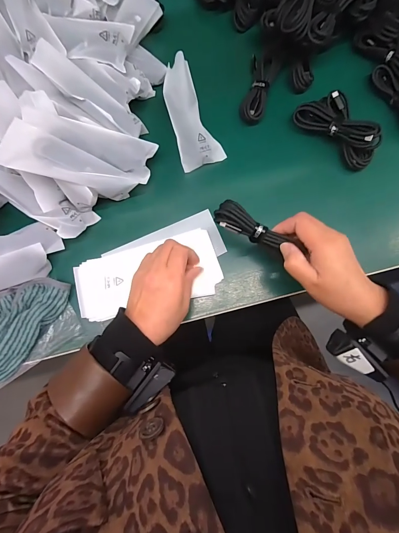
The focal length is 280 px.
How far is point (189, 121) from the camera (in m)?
0.380
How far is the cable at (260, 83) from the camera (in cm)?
40.9
